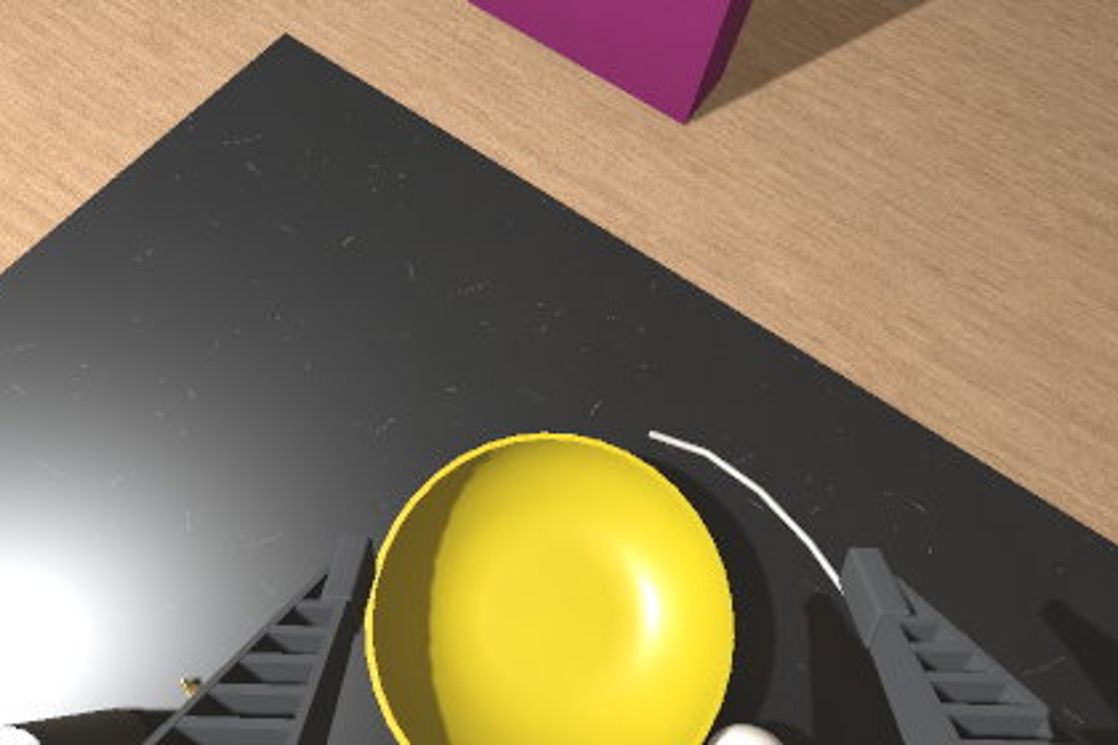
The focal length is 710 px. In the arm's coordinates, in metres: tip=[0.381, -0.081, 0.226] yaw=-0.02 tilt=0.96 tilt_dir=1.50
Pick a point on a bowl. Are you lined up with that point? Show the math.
Bowl: at (549, 629)
Going straight down, the gripper lands at: (540, 610)
Error right in the image ≈ 0.004 m
Error up in the image ≈ -0.009 m
Image right, in the arm's axes = (cos(yaw), sin(yaw)) = (cos(-0.02), sin(-0.02)) = (1.000, -0.020)
Image up, in the arm's axes = (-sin(yaw), cos(yaw)) = (0.020, 1.000)
Move = error right × image right + error up × image up = 0.004 × (1.000, -0.020) + (-0.009) × (0.020, 1.000) = (0.004, -0.009) m
New position = tip + move = (0.381, -0.081) + (0.004, -0.009) = (0.385, -0.090) m
Distance to move = √(0.004² + (-0.009)²) = 0.010 m
Lined up (within 0.02 m)? 0.010 < 0.02, so yes
